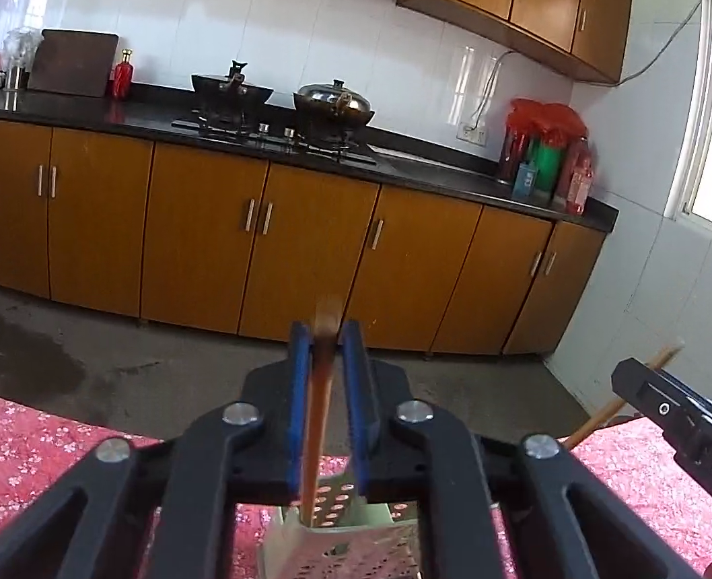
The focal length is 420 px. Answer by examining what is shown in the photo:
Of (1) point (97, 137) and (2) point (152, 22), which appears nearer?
(1) point (97, 137)

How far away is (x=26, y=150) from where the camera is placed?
99.4 centimetres

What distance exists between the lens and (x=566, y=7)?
1344mm

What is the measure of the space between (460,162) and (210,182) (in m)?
1.257

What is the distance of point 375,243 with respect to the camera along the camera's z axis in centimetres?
143.8

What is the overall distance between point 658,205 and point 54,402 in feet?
7.697

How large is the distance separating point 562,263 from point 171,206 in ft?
5.240

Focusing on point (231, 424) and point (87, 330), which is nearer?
point (231, 424)

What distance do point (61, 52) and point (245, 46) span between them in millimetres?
856

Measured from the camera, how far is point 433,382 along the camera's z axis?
1671mm

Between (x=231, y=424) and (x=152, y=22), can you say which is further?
(x=152, y=22)

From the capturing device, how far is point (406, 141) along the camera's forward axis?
184.1 cm

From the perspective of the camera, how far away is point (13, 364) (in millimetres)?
1003

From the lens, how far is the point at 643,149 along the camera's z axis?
1473 mm

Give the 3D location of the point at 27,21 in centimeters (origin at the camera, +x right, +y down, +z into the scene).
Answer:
(-152.4, -118.8, 115.0)

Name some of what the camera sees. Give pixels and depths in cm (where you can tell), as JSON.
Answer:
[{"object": "perforated metal utensil holder", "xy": [341, 551], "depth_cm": 21.2}, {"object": "brown chopstick", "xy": [317, 419]}]

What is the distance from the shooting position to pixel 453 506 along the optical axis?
60mm

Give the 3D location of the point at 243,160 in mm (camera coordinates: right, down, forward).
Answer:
(-347, -396, 1205)
